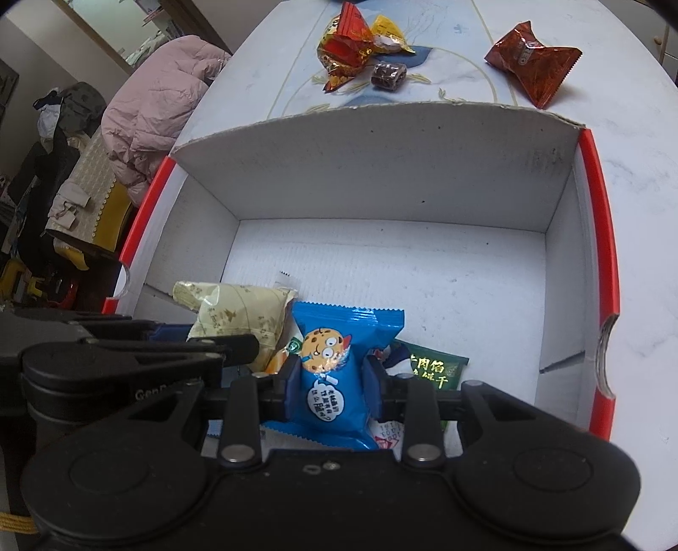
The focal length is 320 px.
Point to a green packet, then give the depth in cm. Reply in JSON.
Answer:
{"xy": [432, 369], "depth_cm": 18.1}

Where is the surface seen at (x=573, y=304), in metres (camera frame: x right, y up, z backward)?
(0.117, -0.008, -0.121)

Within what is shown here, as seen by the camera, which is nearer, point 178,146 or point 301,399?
point 301,399

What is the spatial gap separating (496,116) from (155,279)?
0.807 feet

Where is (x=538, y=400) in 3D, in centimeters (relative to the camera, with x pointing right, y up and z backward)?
(12.6, -6.9, -15.5)

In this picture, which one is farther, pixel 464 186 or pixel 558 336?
pixel 464 186

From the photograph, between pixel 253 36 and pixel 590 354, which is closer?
pixel 590 354

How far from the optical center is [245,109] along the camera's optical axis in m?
0.385

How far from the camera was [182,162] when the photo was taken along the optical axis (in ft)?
0.714

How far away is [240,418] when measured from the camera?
7.0cm

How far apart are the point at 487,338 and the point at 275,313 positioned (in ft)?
0.472

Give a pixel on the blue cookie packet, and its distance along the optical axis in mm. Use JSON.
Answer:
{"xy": [334, 374], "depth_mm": 136}

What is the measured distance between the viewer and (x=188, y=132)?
0.427 metres

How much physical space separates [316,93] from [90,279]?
217.9 centimetres

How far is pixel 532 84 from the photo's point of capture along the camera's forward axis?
0.713 ft

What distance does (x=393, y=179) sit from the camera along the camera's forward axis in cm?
19.3

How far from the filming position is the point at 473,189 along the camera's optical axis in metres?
0.178

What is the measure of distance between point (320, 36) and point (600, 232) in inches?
20.84

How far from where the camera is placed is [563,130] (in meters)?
0.108
